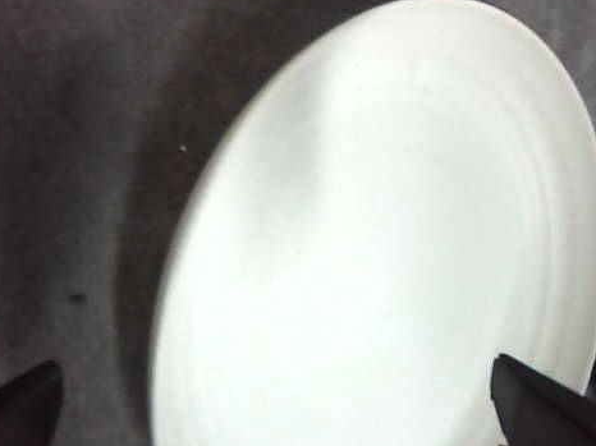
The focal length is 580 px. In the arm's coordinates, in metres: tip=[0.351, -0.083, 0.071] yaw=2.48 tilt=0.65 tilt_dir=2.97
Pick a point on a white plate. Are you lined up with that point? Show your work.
White plate: pixel (395, 220)
Where the gripper would land if lowered vertically: (195, 333)
Error right in the picture ≈ 0.080 m
Error up in the picture ≈ 0.028 m
Picture right, in the arm's axes = (cos(yaw), sin(yaw)) = (cos(2.48), sin(2.48)) = (-0.789, 0.614)
Picture up, in the arm's axes = (-sin(yaw), cos(yaw)) = (-0.614, -0.789)
Move = error right * picture right + error up * picture up = 0.080 * (-0.789, 0.614) + 0.028 * (-0.614, -0.789) = (-0.080, 0.027) m
Goal = tip + move = (0.351, -0.083) + (-0.080, 0.027) = (0.271, -0.056) m
Distance to move = sqrt((-0.080)^2 + 0.027^2) = 0.084 m
Lined up (within 0.02 m)? 0.084 >= 0.02, so no
